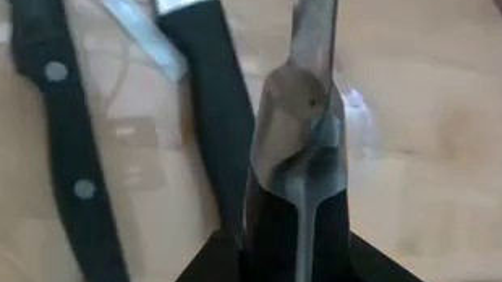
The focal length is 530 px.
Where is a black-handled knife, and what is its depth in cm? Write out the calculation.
Location: (191, 15)
Edge pixels: (178, 49), (231, 34)
Size in pixels = sqrt((231 - 178)**2 + (49 - 34)**2) = 55 px
Actual size ~ 1.9 cm
Depth = focal length * actual size / size in pixels = 530 * 1.9 / 55 = 18.3 cm
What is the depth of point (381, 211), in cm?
23.7
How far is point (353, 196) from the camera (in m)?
0.23
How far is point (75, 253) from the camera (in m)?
0.17
